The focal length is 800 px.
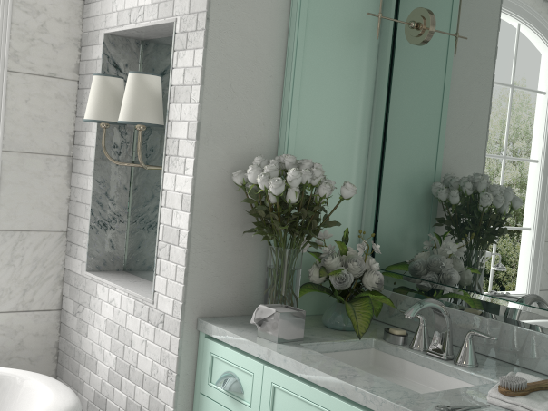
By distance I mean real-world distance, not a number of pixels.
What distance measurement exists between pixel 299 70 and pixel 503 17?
2.61 ft

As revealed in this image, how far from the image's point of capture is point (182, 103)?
3.07m

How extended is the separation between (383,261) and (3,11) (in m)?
2.04

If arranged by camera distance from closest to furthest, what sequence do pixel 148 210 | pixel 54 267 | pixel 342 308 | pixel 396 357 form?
pixel 396 357, pixel 342 308, pixel 148 210, pixel 54 267

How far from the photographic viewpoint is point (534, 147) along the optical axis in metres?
2.67

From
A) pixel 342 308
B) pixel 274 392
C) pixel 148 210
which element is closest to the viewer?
pixel 274 392

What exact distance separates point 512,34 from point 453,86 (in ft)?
1.03

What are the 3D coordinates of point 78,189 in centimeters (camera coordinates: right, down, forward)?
(-92, -8, 390)

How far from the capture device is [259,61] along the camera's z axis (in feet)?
10.1

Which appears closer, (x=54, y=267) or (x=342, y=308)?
(x=342, y=308)

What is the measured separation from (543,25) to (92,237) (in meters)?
2.20

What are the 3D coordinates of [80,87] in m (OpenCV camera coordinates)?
(-0.92, -0.56, 3.93)

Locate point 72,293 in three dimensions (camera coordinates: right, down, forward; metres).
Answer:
(-0.96, 0.42, 3.91)

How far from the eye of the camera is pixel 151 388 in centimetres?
319

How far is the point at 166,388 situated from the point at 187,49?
1.28 meters

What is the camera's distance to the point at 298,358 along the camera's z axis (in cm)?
255

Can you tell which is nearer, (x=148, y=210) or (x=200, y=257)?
(x=200, y=257)

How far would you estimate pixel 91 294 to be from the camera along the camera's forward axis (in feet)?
12.2

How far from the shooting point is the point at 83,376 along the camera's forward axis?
3762mm

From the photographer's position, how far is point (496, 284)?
9.12ft

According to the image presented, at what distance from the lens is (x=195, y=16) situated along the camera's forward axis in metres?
3.01

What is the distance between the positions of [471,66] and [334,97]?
58cm

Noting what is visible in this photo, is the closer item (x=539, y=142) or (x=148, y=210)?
(x=539, y=142)
